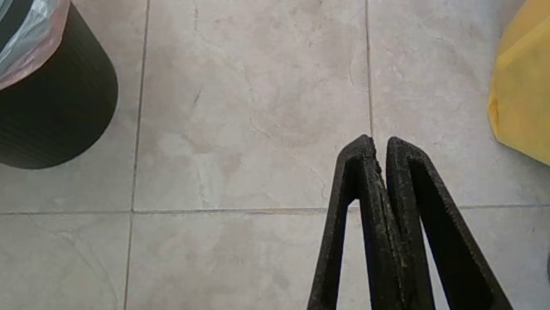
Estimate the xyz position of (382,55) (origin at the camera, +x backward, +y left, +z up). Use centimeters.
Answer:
(-72.5, -14.9, 13.7)

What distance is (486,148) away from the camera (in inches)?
26.52

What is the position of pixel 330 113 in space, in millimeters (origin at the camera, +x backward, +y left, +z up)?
(-707, -75, 56)

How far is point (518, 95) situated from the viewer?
616 mm

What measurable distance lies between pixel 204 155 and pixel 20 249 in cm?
24.7

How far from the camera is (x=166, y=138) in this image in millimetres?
714

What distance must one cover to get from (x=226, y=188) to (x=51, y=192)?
8.59 inches

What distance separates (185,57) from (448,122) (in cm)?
36.6

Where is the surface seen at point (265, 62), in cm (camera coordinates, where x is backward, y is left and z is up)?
(-73.5, 1.1, 12.5)

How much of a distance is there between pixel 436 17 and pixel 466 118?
0.512ft

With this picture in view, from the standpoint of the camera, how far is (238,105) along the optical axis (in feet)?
2.362

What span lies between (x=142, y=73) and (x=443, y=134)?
41.1cm

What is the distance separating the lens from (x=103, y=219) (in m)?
0.688

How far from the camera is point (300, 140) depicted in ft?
2.296

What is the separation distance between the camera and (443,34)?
727 mm

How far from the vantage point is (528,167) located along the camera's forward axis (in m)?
0.662

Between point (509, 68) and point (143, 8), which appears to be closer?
point (509, 68)

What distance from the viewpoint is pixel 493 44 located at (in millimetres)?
717

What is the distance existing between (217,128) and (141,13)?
0.202 metres

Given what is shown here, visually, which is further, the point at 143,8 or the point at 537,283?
the point at 143,8
